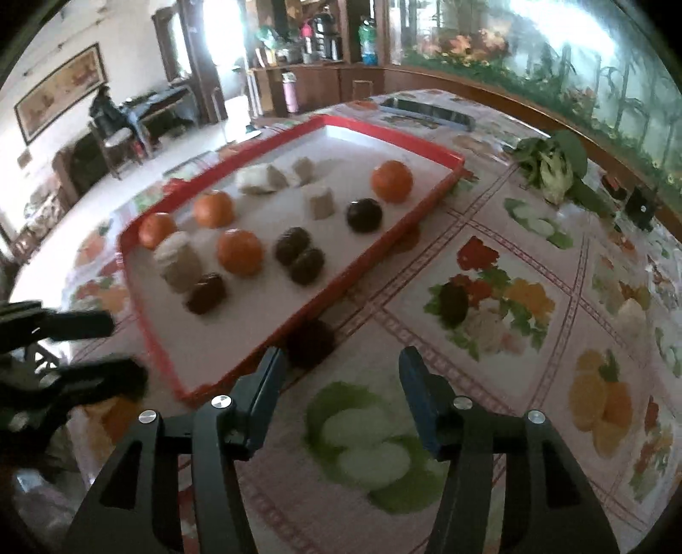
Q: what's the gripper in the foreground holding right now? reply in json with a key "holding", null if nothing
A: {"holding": null}
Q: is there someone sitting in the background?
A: yes, on the left
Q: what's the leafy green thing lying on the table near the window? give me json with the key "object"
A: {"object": "leafy green vegetable"}
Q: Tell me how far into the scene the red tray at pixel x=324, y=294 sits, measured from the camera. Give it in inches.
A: approx. 5 in
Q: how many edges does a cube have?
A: 12 edges
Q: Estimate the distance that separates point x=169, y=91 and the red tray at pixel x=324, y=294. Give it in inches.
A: approx. 150 in
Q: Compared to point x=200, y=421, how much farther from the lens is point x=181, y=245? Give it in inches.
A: approx. 4 in
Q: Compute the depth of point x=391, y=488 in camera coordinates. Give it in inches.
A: approx. 4 in
